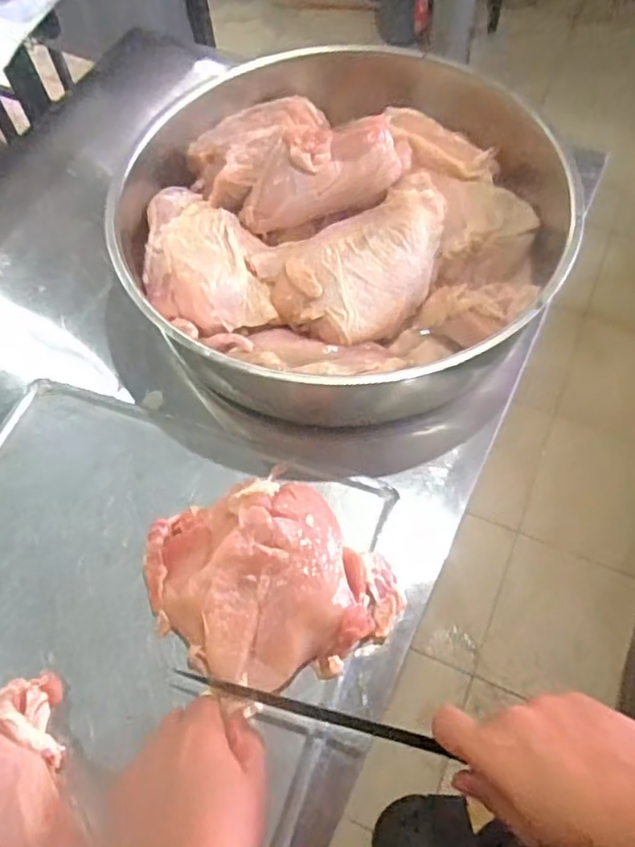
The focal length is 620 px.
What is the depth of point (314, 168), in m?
0.518
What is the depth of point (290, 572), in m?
0.409
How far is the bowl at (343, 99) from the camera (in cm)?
54.9
